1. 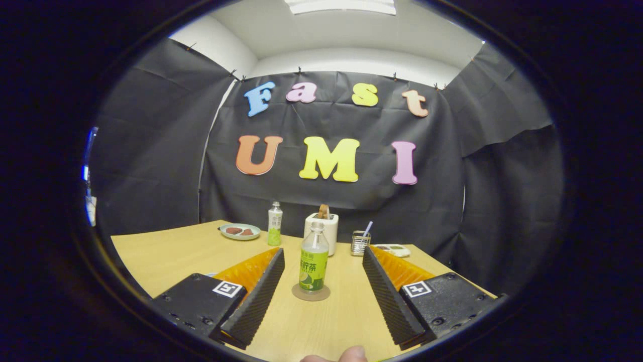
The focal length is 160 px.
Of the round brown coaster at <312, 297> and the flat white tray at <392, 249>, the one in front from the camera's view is the round brown coaster.
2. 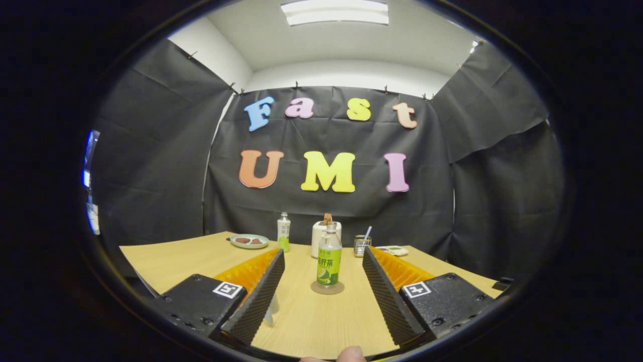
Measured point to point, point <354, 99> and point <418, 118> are 54.1 centimetres apart.
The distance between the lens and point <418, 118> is 100.8 centimetres.
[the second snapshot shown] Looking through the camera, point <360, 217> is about 92.6 centimetres away.
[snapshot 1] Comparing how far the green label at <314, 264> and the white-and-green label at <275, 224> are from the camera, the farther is the white-and-green label.
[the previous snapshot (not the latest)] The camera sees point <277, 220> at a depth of 63.3 centimetres.
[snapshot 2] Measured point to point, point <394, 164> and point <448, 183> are 41.7 centimetres apart.
